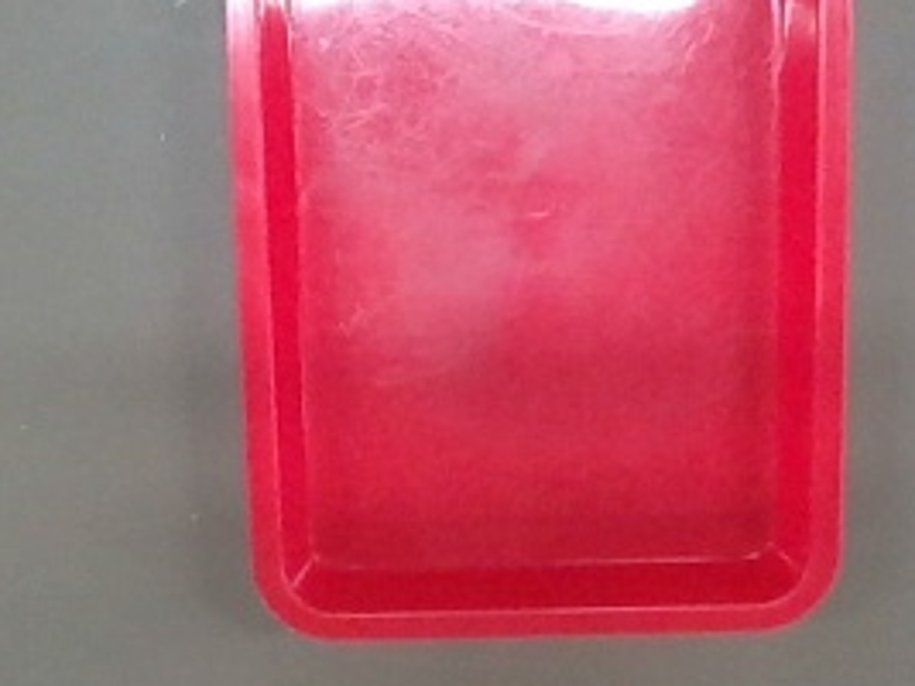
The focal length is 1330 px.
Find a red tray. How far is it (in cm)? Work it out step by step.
Location: (543, 108)
Opposite edges: (241, 263), (844, 248)
Size in the image = √((844 - 241)² + (263 - 248)²) = 603 px
Actual size ≈ 26.1 cm
Depth = focal length · actual size / size in the image = 1330 · 26.1 / 603 = 57.6 cm
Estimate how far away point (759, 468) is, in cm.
61.5
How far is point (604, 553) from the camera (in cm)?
62.3
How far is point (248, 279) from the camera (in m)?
0.576
